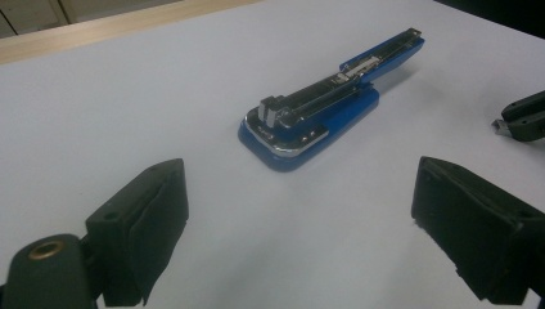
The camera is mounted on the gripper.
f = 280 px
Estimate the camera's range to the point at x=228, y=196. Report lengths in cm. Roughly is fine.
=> About 18 cm.
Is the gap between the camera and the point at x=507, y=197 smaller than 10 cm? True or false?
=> true
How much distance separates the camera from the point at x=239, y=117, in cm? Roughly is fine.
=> Around 23 cm.
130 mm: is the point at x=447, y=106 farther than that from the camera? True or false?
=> true
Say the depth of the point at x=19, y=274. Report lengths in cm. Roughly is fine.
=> I'd estimate 5 cm.
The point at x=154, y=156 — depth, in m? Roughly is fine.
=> It's roughly 0.20 m from the lens.
